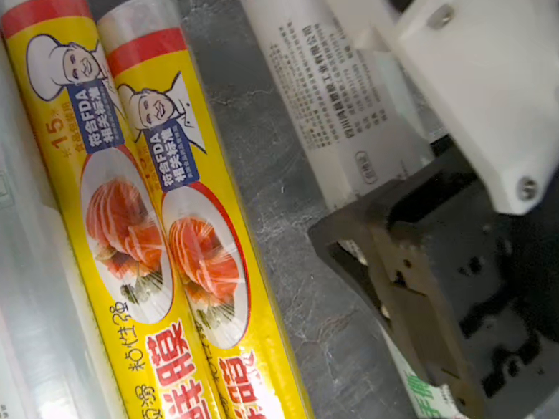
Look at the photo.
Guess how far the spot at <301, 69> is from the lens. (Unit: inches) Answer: 8.2
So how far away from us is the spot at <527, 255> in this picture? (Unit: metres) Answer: 0.155
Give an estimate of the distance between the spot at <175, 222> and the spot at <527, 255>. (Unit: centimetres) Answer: 12.2
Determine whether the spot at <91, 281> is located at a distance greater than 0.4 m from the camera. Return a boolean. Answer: False
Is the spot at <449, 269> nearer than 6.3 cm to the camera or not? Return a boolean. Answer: False
